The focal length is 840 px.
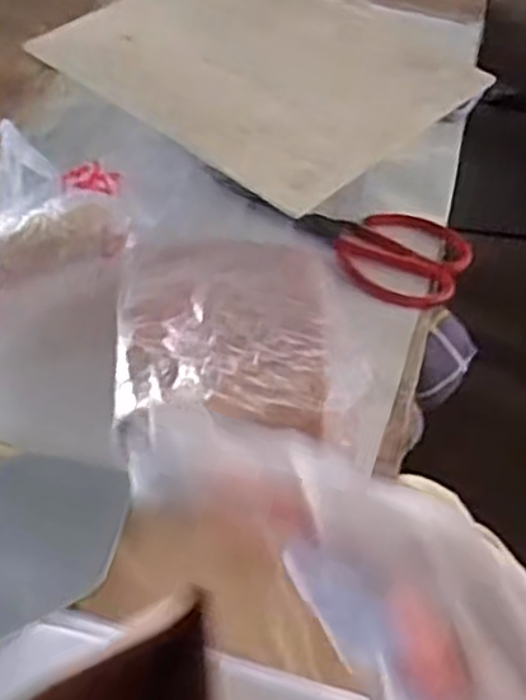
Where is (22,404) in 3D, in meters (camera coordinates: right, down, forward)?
(-0.146, 0.033, 0.505)

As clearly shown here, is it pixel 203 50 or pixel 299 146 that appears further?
pixel 203 50

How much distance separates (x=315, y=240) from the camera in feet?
2.066

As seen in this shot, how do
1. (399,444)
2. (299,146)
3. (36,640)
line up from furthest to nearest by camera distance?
(299,146) > (399,444) > (36,640)

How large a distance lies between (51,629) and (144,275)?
0.707 feet

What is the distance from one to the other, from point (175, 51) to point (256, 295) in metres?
0.260

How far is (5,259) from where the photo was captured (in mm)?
516

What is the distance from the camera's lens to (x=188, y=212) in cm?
58.8

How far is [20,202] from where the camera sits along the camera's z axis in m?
0.568

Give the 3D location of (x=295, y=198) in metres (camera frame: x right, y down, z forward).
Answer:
(0.021, -0.098, 0.548)

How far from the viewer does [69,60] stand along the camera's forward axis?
0.625 m

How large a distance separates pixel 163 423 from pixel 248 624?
0.109m

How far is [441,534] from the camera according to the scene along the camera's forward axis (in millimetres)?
248

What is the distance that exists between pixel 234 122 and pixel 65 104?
8.14 inches

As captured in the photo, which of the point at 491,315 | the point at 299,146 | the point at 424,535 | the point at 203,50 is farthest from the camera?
the point at 491,315

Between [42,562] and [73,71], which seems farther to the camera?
[73,71]

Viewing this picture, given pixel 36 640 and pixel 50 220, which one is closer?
pixel 36 640

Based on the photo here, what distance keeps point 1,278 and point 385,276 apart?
0.879ft

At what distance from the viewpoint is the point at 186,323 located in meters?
0.483

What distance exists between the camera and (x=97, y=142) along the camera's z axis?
0.678m

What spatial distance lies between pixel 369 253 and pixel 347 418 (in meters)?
0.210

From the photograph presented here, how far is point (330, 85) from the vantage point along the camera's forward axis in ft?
2.093

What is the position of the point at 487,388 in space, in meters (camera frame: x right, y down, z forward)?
(0.439, 0.075, 1.661)
